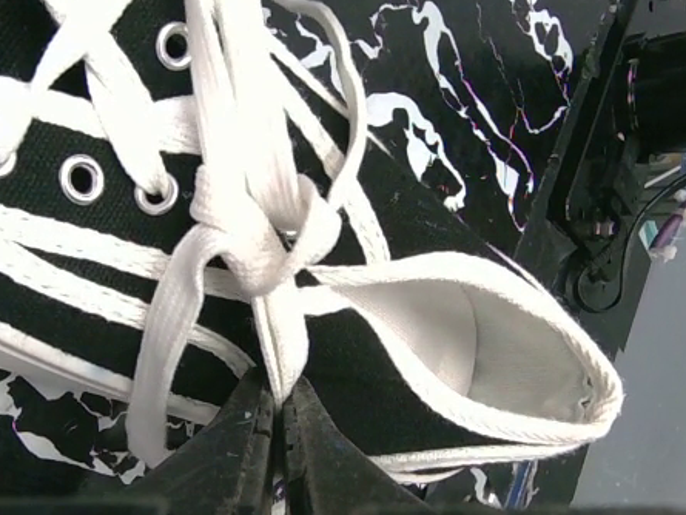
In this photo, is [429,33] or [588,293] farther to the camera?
[588,293]

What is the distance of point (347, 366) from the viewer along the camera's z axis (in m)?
0.15

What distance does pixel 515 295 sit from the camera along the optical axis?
172 mm

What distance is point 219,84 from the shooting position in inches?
4.84

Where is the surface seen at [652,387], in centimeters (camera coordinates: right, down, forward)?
(19.4, 8.3, 43.1)

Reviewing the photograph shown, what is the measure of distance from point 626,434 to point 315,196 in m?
0.35

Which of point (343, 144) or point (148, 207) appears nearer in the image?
point (148, 207)

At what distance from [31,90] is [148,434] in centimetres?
6.9

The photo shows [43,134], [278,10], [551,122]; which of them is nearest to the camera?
[43,134]

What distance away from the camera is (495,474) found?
0.30m

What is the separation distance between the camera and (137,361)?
4.96 inches

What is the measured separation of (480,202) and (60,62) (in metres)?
0.21

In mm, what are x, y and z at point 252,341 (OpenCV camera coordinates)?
(-20, 18, 141)

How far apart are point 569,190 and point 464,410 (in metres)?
0.20

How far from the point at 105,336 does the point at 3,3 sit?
0.06 m

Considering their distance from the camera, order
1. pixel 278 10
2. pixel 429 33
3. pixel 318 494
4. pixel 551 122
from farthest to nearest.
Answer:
pixel 551 122, pixel 429 33, pixel 278 10, pixel 318 494

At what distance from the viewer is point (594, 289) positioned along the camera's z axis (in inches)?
14.12

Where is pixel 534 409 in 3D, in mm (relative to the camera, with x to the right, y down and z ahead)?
(53, 42, 187)

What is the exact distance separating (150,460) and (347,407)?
4.5 centimetres

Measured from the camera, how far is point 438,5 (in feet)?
0.88

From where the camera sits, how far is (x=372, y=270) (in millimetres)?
150

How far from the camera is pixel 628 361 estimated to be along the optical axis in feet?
1.31

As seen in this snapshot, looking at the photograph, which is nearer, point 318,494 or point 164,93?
point 318,494
